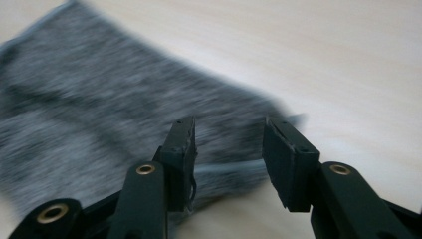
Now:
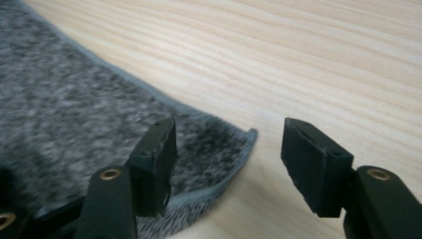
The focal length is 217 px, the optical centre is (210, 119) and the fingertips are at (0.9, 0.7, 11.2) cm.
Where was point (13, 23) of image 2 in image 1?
[82, 25]
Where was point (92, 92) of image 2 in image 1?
[161, 82]
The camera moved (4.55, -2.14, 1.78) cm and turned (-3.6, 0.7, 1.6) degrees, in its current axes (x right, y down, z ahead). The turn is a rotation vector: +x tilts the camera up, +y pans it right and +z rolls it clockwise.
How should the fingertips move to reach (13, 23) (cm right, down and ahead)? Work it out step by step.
Match in image 1: (82, 25)
Lens distortion: small
Corrected for the turn = (82, 25) rotated by (3.6, -0.7, -1.6) degrees = (72, 11)
Parallax in x = 72 - 13 = 59 px
Pixels from centre = 72 - 210 = -138 px
Depth = (focal length · move right - pixels from centre · move ahead) / parallax = (217 · 4.55 - (-138) · 1.78) / 59 = (987.35 - (-245.64)) / 59 = 1232.99 / 59 = 20.9 cm
Right of the camera = (x - centre x) · depth / focal length = (13 - 210) · 20.9 / 217 = -19.0 cm
Down from the camera = (y - centre y) · depth / focal length = (23 - 119) · 20.9 / 217 = -9.2 cm
Offset = (right, down, depth) - fingertips = (-19.0, -9.2, 20.9) - (0.9, 0.7, 11.2) = (-19.9, -9.9, 9.7) cm
Between the fingers? no
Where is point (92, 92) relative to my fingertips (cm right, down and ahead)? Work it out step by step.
Match in image 1: (161, 82)
Lens distortion: small
Corrected for the turn = (161, 82) rotated by (3.6, -0.7, -1.6) degrees = (156, 69)
Parallax in x = 156 - 92 = 64 px
Pixels from centre = 156 - 210 = -54 px
Depth = (focal length · move right - pixels from centre · move ahead) / parallax = (217 · 4.55 - (-54) · 1.78) / 64 = (987.35 - (-96.12)) / 64 = 1083.47 / 64 = 16.9 cm
Right of the camera = (x - centre x) · depth / focal length = (92 - 210) · 16.9 / 217 = -9.2 cm
Down from the camera = (y - centre y) · depth / focal length = (92 - 119) · 16.9 / 217 = -2.1 cm
Offset = (right, down, depth) - fingertips = (-9.2, -2.1, 16.9) - (0.9, 0.7, 11.2) = (-10.1, -2.8, 5.7) cm
Between the fingers? no
